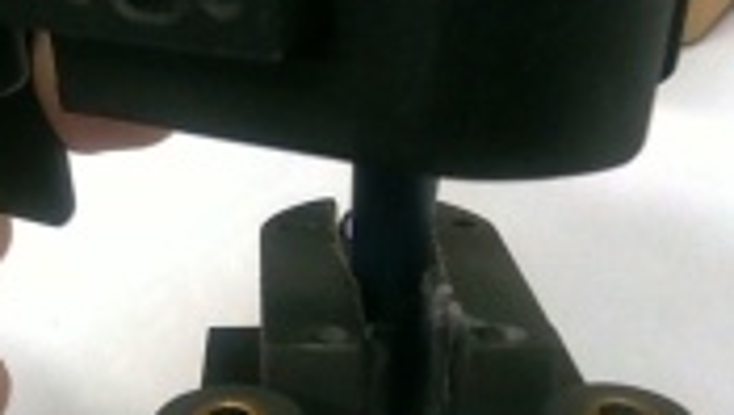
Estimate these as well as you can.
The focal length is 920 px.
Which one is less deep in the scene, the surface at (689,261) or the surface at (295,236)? surface at (295,236)
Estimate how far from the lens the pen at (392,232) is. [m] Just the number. 0.098
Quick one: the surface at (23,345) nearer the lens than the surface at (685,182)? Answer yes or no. No
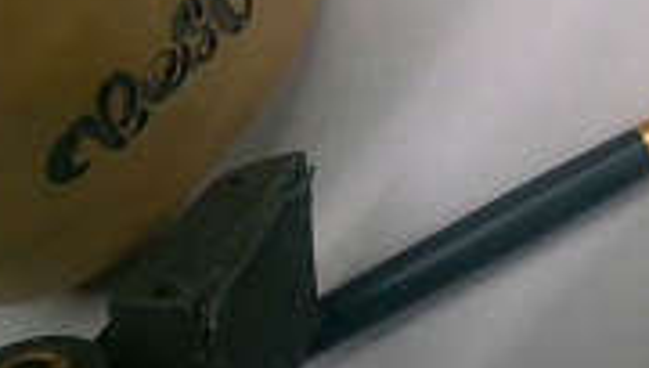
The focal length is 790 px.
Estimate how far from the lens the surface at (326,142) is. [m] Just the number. 0.126
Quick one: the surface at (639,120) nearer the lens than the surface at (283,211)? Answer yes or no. No
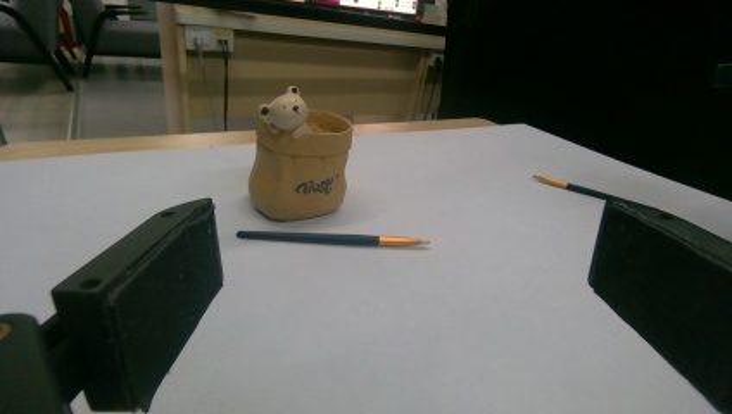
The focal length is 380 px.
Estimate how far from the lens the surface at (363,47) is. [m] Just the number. 1.753
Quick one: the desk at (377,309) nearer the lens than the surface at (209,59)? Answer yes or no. Yes
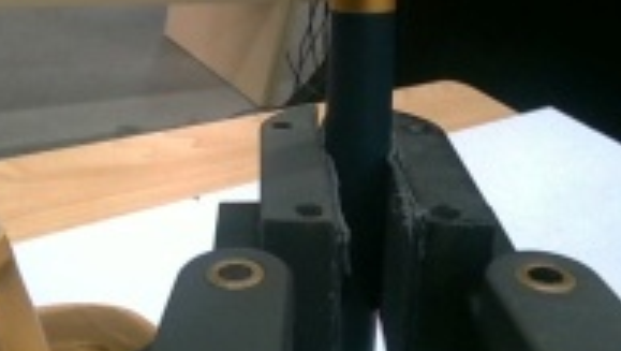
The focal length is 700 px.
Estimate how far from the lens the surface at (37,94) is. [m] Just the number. 1.879
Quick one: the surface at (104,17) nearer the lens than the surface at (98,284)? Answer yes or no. No
